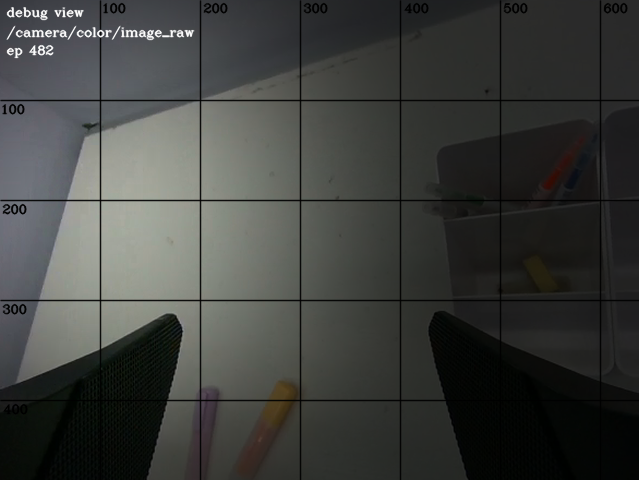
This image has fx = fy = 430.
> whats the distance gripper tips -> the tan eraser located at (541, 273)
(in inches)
10.2
